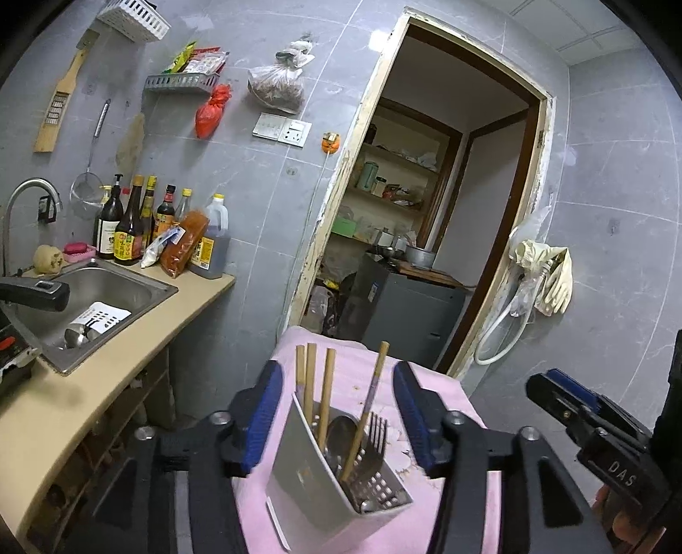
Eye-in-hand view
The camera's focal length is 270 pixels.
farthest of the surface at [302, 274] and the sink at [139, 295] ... surface at [302, 274]
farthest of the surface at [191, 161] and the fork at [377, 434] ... surface at [191, 161]
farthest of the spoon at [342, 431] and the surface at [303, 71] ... surface at [303, 71]
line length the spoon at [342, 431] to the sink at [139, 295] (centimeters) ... 64.4
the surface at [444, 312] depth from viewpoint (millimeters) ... 1350
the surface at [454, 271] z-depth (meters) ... 1.614
